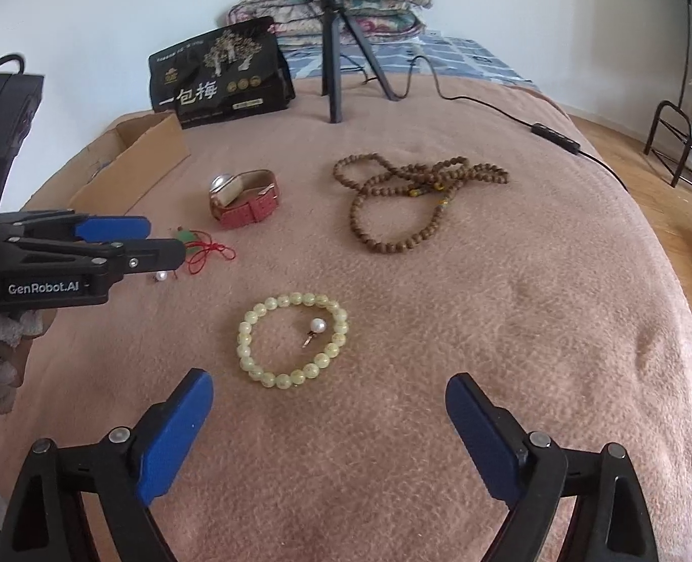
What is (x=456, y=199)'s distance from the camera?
0.227 meters

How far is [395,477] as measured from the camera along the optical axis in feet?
0.377

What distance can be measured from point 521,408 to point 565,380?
0.033 metres

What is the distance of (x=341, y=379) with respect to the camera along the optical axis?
0.148 meters

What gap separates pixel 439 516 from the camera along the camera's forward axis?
100mm

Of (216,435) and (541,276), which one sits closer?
(216,435)

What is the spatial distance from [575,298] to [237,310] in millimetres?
215

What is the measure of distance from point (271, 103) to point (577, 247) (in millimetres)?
422

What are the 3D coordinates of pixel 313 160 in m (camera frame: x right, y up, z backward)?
(-0.030, 0.115, -0.281)

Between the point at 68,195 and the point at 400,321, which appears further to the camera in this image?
the point at 68,195

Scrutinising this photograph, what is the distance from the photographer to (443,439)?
0.123 meters

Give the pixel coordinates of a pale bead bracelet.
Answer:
(292, 339)

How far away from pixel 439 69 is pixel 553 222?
0.564 metres

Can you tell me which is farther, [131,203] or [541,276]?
[131,203]

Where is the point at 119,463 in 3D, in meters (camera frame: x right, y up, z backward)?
(-0.053, -0.044, -0.049)

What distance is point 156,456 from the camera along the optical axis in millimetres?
59

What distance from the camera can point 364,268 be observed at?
0.191 m

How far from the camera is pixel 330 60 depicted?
1.057ft
